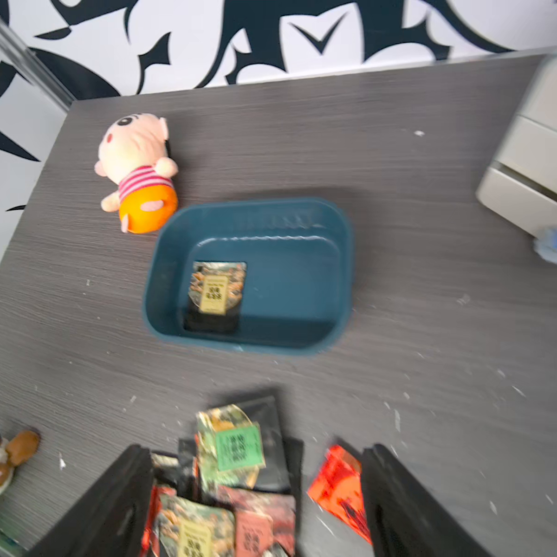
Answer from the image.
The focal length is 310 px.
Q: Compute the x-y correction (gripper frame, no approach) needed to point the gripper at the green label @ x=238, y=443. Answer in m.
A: 0.030 m to the left and 0.201 m down
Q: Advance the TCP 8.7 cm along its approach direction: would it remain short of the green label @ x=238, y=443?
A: yes
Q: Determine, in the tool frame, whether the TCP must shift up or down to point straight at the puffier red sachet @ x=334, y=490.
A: down
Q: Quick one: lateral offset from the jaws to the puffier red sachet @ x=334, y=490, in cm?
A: 6.5 cm to the right
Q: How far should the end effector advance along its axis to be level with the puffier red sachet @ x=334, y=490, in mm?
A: ~123 mm
